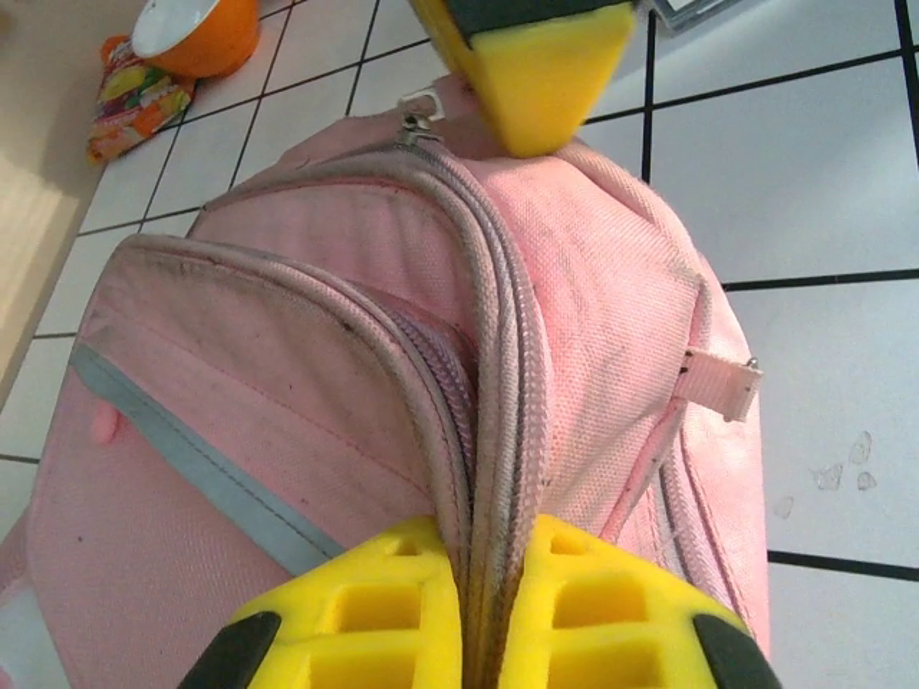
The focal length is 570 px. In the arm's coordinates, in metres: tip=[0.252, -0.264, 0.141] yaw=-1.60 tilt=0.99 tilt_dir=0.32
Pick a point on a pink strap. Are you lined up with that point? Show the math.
Pink strap: at (720, 383)
Spot straight below the gripper: (636, 588)
Error right in the picture ≈ 0.042 m
Error up in the picture ≈ 0.033 m
Picture right, in the arm's axes = (cos(yaw), sin(yaw)) = (cos(-1.60), sin(-1.60)) = (-0.029, -1.000)
Picture up, in the arm's axes = (-sin(yaw), cos(yaw)) = (1.000, -0.029)
Move = error right × picture right + error up × picture up = 0.042 × (-0.029, -1.000) + 0.033 × (1.000, -0.029) = (0.032, -0.043) m
Target = tip + move = (0.252, -0.264) + (0.032, -0.043) = (0.284, -0.307) m
Distance to move = √(0.032² + (-0.043)²) = 0.054 m
Lined up (within 0.02 m)? 0.054 ≥ 0.02, so no
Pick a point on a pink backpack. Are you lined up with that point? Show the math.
Pink backpack: at (417, 322)
Spot straight below the gripper: (636, 588)
Error right in the picture ≈ -0.003 m
Error up in the picture ≈ 0.038 m
Picture right, in the arm's axes = (cos(yaw), sin(yaw)) = (cos(-1.60), sin(-1.60)) = (-0.029, -1.000)
Picture up, in the arm's axes = (-sin(yaw), cos(yaw)) = (1.000, -0.029)
Move = error right × picture right + error up × picture up = -0.003 × (-0.029, -1.000) + 0.038 × (1.000, -0.029) = (0.038, 0.002) m
Target = tip + move = (0.252, -0.264) + (0.038, 0.002) = (0.290, -0.262) m
Distance to move = √(0.038² + 0.002²) = 0.038 m
Lined up (within 0.02 m)? 0.038 ≥ 0.02, so no
